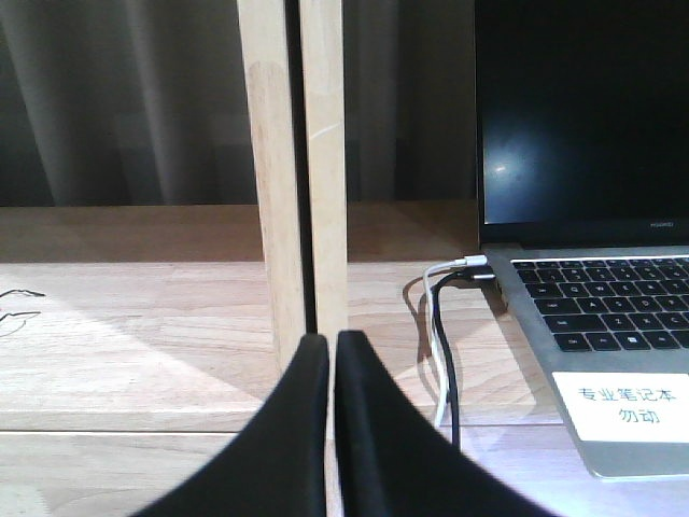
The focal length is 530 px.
Looking at this photo, what's the depth of the spot at pixel (608, 404) (centimeters)?
30.7 cm from the camera.
Looking at this photo, what's the depth of the spot at pixel (568, 285) (centimeters)?
40.9 cm from the camera.
Looking at this photo, what's the depth of the spot at pixel (575, 500) (centimeters)?
36.7 cm from the camera.
Looking at this photo, what's the depth of the spot at pixel (24, 494) (centimeters)?
36.7 cm from the camera.
